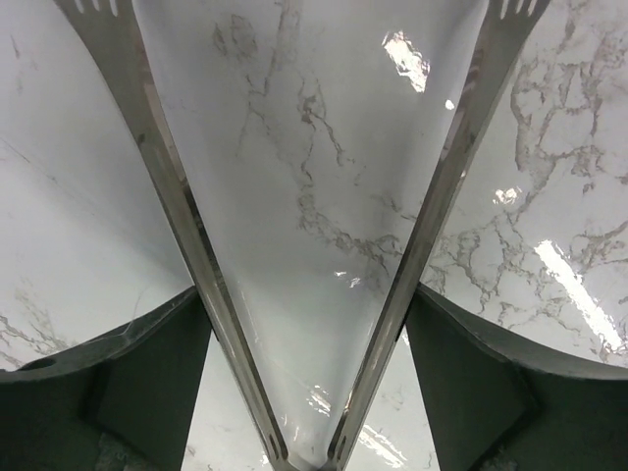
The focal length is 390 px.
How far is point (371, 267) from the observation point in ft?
0.483

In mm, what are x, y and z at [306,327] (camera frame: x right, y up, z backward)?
(-2, -38, -160)

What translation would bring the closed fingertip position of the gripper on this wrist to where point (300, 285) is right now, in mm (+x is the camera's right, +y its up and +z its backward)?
(-3, 2, -2)

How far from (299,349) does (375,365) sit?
0.034 m

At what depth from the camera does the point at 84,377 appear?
65 millimetres

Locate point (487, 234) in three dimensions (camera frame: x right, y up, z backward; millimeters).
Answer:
(64, 1, -140)

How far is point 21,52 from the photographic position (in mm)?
116

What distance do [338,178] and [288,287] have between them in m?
0.048

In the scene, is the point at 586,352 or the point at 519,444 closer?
the point at 519,444

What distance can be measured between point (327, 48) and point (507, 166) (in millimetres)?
72

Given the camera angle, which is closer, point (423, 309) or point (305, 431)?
point (423, 309)

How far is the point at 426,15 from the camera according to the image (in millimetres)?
111

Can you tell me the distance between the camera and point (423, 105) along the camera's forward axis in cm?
12.1

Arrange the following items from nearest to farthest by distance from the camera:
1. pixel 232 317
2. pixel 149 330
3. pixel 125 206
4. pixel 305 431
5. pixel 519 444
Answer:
pixel 519 444 → pixel 149 330 → pixel 125 206 → pixel 232 317 → pixel 305 431

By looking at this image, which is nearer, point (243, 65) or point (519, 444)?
point (519, 444)

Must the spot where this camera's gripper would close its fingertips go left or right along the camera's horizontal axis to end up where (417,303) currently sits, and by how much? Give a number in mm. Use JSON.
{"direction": "right", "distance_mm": 38}

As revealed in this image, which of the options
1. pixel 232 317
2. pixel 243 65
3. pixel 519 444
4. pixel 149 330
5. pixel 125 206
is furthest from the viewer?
pixel 232 317

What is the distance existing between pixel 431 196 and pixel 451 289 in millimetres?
41

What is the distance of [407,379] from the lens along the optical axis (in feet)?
0.565

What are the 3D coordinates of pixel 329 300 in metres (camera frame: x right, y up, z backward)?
(0.007, -0.026, -0.154)

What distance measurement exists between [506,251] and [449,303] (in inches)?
1.74

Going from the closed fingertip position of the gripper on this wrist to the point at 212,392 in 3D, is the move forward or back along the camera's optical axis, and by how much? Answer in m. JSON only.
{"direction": "forward", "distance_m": 0.028}

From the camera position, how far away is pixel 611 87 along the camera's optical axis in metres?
0.118

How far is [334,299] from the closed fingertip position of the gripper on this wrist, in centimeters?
1.3

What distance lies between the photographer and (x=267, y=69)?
0.385 ft

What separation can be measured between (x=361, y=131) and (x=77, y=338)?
0.147m

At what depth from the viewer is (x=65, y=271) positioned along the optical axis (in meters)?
0.150
